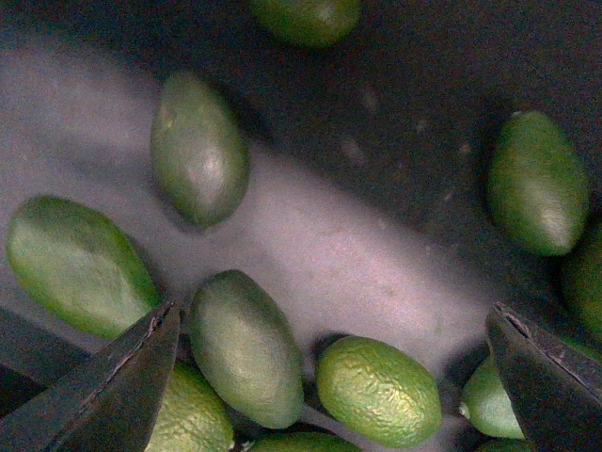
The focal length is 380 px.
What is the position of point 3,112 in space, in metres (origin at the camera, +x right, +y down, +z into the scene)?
(-0.184, -0.073, 0.229)

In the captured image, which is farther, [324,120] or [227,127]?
[324,120]

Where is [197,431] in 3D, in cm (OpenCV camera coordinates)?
(-5.3, 10.3, 18.9)

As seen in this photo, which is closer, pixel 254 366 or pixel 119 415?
pixel 119 415

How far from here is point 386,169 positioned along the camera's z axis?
261mm

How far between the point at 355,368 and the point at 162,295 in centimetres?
12.5

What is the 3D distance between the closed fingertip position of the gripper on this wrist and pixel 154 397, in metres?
0.05

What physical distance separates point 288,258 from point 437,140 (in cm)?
13.7

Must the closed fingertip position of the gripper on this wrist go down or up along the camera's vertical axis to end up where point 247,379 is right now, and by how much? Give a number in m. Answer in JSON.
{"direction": "down", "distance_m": 0.052}

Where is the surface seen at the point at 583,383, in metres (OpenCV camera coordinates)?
(0.053, 0.029, 0.070)

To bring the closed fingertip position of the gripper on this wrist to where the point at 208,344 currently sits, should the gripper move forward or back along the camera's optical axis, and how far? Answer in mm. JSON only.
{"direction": "forward", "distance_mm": 90}

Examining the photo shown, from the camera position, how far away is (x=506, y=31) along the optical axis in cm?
28.2

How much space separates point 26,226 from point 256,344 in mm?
130

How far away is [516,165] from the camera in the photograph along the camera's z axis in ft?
0.78

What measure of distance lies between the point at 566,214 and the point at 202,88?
230 millimetres

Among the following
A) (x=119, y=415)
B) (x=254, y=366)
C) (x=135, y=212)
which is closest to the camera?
(x=119, y=415)

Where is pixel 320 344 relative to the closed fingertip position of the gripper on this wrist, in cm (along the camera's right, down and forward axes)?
(0.4, 5.1, 14.3)

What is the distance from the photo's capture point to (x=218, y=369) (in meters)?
0.19

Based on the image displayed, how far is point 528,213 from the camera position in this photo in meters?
0.23

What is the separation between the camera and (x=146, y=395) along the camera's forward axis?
8.3cm

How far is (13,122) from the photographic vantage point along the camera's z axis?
0.757ft

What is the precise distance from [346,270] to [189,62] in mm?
173

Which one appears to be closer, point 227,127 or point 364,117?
point 227,127

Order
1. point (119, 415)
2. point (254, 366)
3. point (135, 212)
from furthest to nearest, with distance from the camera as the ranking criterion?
point (135, 212) > point (254, 366) > point (119, 415)

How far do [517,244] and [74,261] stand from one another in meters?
0.27

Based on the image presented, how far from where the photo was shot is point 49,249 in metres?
0.19

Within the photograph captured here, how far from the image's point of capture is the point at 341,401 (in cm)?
19.7
